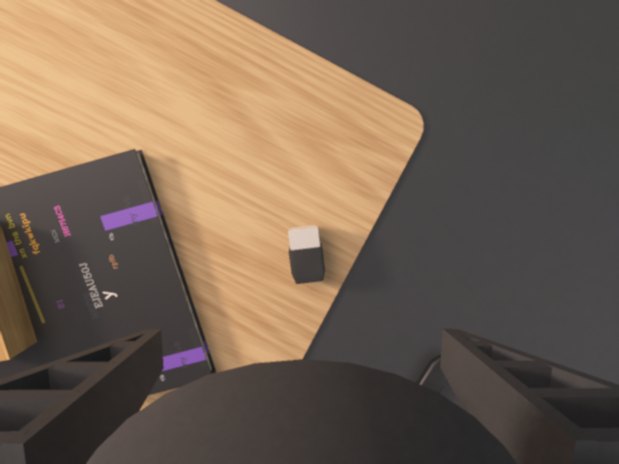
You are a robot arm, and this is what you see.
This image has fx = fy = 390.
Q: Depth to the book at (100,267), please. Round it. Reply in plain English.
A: The estimated depth of the book at (100,267) from the camera is 0.22 m.
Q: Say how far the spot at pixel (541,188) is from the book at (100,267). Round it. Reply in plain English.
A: The estimated distance from the book at (100,267) to the spot at pixel (541,188) is 0.26 m.
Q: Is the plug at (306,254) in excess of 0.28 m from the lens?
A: no
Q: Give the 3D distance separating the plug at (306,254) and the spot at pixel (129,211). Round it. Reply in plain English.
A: The Euclidean distance from the plug at (306,254) to the spot at pixel (129,211) measures 0.10 m.
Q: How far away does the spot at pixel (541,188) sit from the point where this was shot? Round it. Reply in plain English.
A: The spot at pixel (541,188) has a depth from the camera of 0.23 m.
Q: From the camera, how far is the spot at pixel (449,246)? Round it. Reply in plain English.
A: From the viewpoint of this photo, the spot at pixel (449,246) is 0.23 m away.
